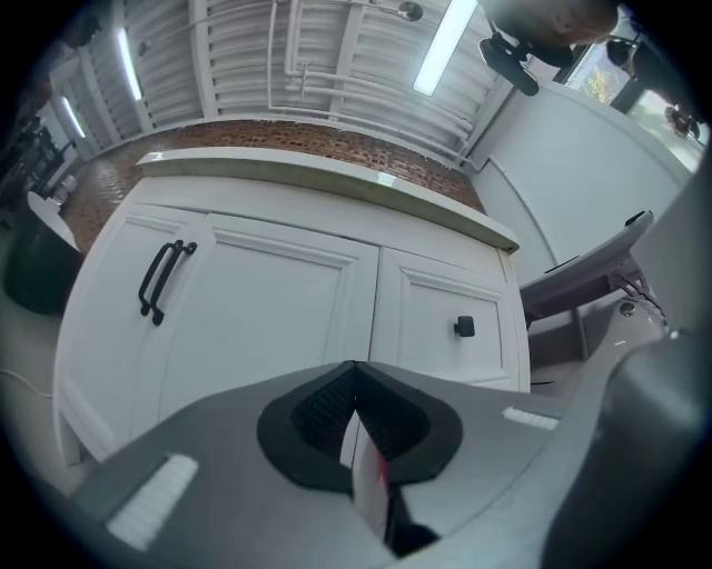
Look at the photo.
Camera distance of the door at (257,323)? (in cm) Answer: Approximately 17.4 centimetres.
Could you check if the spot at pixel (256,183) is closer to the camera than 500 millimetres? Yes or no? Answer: Yes.
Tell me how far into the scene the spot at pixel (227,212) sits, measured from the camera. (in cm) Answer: Approximately 21.9 centimetres.
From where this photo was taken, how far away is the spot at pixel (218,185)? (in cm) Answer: Approximately 23.6 centimetres.
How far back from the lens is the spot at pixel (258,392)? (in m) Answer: Approximately 0.061 metres.
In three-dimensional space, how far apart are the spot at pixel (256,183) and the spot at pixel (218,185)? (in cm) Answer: Approximately 7.9 centimetres.
